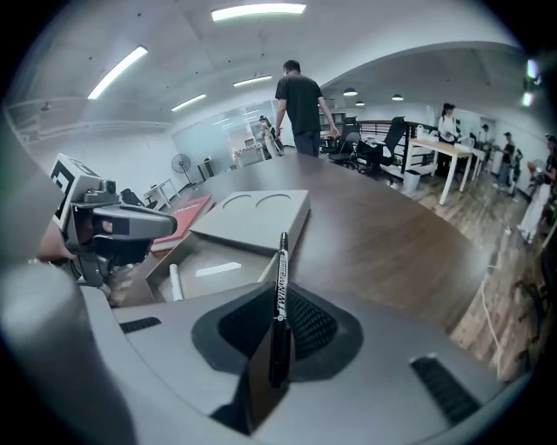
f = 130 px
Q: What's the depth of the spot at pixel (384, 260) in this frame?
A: approximately 17.0 cm
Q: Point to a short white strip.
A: (218, 270)
